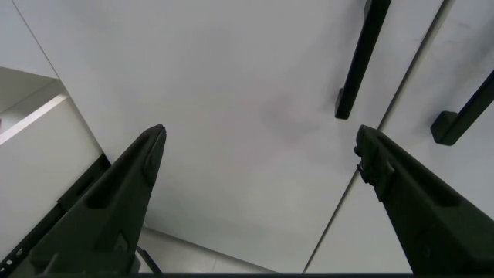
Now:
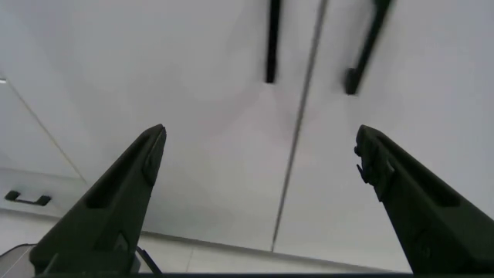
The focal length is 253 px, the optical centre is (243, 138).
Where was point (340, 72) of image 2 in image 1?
[431, 115]
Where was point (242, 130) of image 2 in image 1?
[296, 159]
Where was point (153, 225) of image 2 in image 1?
[181, 231]
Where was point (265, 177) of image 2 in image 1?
[311, 209]
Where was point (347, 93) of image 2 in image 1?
[436, 140]
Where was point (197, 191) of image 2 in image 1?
[233, 209]
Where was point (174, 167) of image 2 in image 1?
[213, 183]
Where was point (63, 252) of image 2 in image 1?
on the gripper
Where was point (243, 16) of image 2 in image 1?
[325, 41]
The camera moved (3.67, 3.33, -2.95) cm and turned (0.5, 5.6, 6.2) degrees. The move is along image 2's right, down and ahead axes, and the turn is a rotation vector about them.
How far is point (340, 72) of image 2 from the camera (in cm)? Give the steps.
Same point in image 1: (431, 115)
Lens distortion: small
Without the rotation = (431, 115) rotated by (-0.5, -5.6, -6.2) degrees = (392, 101)
Shift in x = 392 − 340 = 52 px
Pixels from centre = 392 − 243 = 149 px
Depth = (focal length × move right − pixels from centre × move ahead) ÷ shift = (253 × 3.67 − 149 × (-2.95)) ÷ 52 = (928.51 − (-439.55)) ÷ 52 = 1368.06 ÷ 52 = 26.3 cm
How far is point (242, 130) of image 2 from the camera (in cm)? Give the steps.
Same point in image 1: (296, 159)
Lens distortion: small
Without the rotation = (296, 159) rotated by (-0.5, -5.6, -6.2) degrees = (273, 156)
Shift in x = 273 − 242 = 31 px
Pixels from centre = 273 − 243 = 30 px
Depth = (focal length × move right − pixels from centre × move ahead) ÷ shift = (253 × 3.67 − 30 × (-2.95)) ÷ 31 = (928.51 − (-88.5)) ÷ 31 = 1017.01 ÷ 31 = 32.8 cm
